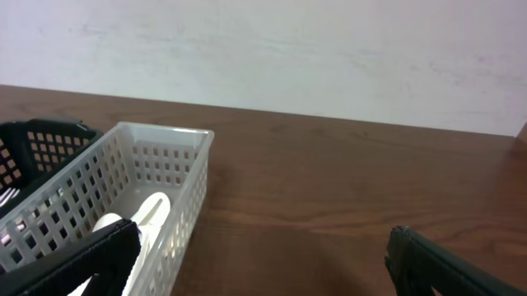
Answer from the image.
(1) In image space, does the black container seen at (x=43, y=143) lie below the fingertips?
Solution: No.
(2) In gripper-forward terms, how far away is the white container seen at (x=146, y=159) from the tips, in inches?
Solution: Roughly 9.3 inches ahead of the tips.
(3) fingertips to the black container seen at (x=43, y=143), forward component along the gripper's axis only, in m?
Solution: Around 0.226 metres to go.
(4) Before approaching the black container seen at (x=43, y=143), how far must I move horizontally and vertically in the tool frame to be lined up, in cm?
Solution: Aligning the claw with the black container seen at (x=43, y=143) in the gripper frame takes 27.2 centimetres left and 6.1 centimetres down.
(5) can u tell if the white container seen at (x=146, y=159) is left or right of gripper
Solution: I'd say left.
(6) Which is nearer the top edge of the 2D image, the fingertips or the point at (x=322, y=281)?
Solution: The fingertips are closer to the top edge than the point at (x=322, y=281).
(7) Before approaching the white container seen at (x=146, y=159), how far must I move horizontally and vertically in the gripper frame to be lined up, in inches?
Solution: It's 5.9 inches left and 3.4 inches down in the gripper's frame.
